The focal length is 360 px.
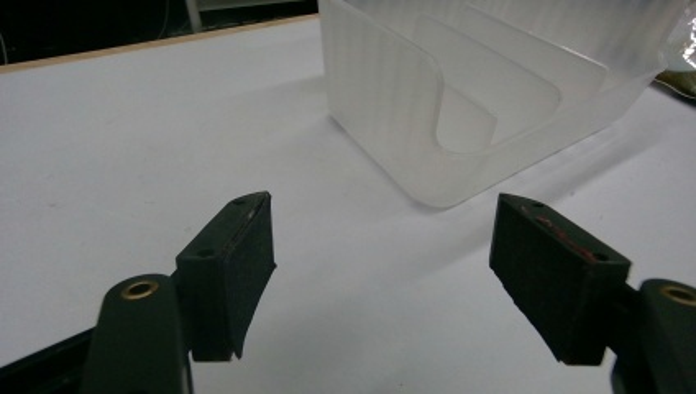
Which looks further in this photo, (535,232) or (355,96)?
(355,96)

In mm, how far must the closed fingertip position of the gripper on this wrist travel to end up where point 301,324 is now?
79

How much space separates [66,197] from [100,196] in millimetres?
19

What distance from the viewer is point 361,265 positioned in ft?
0.618

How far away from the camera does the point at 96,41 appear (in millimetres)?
1352

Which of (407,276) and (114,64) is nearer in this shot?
(407,276)

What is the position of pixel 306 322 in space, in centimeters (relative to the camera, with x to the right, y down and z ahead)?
(-2.0, 5.8, 16.6)

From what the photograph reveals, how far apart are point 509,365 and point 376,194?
115 mm

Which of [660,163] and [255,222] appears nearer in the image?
[255,222]

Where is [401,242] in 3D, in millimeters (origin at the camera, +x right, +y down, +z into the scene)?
(30, 25, 200)

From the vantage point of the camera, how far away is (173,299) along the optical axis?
0.207 ft

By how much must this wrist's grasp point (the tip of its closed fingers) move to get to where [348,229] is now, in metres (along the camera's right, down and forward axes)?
(-0.009, 0.011, 0.091)

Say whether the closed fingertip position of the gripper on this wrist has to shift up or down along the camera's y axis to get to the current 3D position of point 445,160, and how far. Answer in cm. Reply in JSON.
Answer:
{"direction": "up", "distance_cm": 2.7}

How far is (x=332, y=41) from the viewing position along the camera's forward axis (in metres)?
0.222

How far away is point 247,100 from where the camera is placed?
0.288 metres

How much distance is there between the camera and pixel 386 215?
8.39 inches

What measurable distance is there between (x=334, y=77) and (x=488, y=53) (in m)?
0.103

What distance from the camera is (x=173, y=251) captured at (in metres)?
0.188

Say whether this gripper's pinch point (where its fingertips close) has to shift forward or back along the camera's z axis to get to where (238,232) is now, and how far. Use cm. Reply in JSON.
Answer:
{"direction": "back", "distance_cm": 3.5}

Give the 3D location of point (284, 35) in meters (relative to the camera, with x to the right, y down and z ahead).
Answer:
(-0.067, -0.171, 0.376)

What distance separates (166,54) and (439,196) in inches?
11.31

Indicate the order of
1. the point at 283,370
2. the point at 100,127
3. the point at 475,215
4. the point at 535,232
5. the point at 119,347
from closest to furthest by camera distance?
the point at 119,347, the point at 535,232, the point at 283,370, the point at 475,215, the point at 100,127

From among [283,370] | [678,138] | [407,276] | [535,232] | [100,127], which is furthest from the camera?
[678,138]

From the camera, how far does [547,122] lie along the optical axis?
201mm

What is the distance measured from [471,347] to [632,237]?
0.131m

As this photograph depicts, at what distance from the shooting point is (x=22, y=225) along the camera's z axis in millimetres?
194

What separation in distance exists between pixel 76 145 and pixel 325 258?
0.633 feet
